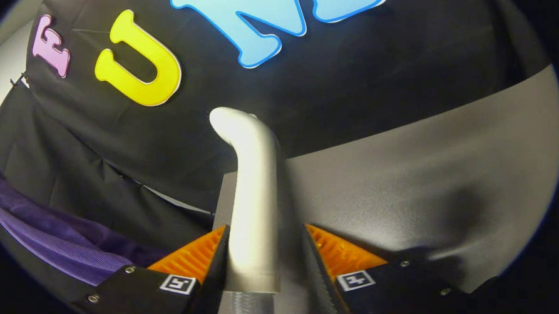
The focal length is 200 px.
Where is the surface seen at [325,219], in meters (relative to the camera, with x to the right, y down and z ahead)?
(0.042, 0.064, 0.172)

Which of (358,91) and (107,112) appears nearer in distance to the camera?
(358,91)

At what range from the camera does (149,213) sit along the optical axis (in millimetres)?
912

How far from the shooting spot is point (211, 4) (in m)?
0.269

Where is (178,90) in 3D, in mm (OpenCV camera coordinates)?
(-272, -205, 480)

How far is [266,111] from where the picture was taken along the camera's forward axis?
51.4cm

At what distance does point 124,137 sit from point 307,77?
71.0 centimetres

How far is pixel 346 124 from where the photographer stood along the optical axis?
0.512 meters

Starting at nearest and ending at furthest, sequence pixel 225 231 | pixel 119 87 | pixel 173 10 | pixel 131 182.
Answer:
pixel 225 231 → pixel 173 10 → pixel 119 87 → pixel 131 182

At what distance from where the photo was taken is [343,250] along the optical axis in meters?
0.101

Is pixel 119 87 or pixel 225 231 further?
pixel 119 87

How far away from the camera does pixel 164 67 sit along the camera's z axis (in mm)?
416

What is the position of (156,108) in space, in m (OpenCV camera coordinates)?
(-0.382, -0.169, 0.542)

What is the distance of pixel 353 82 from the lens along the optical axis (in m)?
0.397

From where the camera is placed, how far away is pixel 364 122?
49.1 centimetres

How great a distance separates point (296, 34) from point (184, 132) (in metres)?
0.485

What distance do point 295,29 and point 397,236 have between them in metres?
0.390

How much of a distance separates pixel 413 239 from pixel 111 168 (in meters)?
1.115

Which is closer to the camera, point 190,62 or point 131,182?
point 190,62

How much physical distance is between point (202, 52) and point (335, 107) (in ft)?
1.133

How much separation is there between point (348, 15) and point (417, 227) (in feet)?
1.222

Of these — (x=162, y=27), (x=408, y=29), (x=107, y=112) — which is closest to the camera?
(x=408, y=29)

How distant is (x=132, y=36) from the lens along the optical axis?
32.5cm
